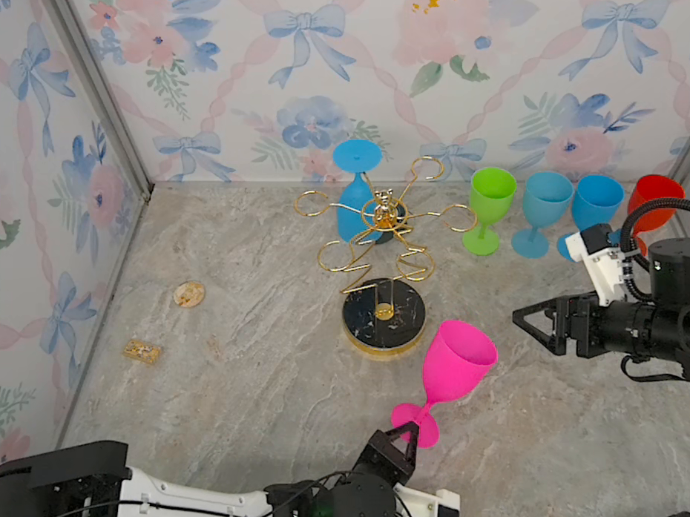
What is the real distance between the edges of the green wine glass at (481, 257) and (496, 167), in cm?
19.8
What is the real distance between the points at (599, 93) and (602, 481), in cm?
71.5
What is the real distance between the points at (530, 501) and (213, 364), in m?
0.559
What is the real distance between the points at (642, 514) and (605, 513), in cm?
5.6
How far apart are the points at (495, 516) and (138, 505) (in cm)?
54.0
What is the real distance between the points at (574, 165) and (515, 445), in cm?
65.0
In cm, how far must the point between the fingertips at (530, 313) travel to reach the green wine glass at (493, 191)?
35.4
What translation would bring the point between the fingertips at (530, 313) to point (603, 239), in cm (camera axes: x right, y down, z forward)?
6.3, -9.4, -7.5
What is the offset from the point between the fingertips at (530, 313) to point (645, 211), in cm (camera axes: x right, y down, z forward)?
8.3, -12.2, -13.1
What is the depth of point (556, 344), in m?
0.613
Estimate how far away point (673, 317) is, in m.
0.567
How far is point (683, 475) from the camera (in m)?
0.851
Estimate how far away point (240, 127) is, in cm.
114.5
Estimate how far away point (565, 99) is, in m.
1.106
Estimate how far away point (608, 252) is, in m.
0.621
